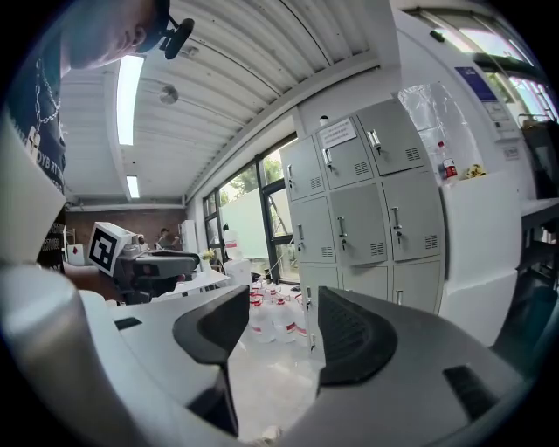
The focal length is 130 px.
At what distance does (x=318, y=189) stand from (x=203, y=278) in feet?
5.445

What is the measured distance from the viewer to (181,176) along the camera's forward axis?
115.33 inches

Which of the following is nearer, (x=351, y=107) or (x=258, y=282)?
(x=351, y=107)

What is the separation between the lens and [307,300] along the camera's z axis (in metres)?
0.902

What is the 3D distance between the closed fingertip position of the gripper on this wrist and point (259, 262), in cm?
247.8

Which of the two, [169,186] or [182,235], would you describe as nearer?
[169,186]

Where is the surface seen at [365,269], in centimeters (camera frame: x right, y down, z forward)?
(48.6, 26.9, 65.4)

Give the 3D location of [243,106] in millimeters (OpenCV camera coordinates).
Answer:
(-527, -1640, 1476)

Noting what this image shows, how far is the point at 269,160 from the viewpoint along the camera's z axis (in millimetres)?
2187

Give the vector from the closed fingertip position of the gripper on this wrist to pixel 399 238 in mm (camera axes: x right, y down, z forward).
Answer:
(611, 30, 425)

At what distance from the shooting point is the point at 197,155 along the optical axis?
2.320 m

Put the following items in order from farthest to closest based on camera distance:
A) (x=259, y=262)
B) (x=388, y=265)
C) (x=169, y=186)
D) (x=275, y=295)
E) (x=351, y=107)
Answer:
(x=169, y=186), (x=259, y=262), (x=275, y=295), (x=351, y=107), (x=388, y=265)

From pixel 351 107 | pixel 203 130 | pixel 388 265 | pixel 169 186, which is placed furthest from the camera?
pixel 169 186

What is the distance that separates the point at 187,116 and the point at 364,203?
2334 millimetres

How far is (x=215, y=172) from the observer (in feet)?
9.115

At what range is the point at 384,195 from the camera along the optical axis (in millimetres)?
579

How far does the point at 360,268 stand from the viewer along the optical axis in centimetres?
67.3

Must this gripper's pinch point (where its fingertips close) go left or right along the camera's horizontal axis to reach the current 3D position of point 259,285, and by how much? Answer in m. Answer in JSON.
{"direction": "left", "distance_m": 0.325}

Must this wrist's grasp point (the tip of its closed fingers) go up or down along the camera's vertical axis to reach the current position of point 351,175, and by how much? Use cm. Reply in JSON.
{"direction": "up", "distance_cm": 32.4}

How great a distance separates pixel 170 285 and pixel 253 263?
2521 millimetres

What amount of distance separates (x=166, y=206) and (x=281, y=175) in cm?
439.2

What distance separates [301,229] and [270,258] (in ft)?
4.451

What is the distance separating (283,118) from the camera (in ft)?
4.964

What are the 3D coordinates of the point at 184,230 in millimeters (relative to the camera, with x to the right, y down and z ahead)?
(-2954, 262, 3543)

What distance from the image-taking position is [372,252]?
61.3cm

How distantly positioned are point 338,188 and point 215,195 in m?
3.492

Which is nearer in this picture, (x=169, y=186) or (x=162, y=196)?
(x=169, y=186)
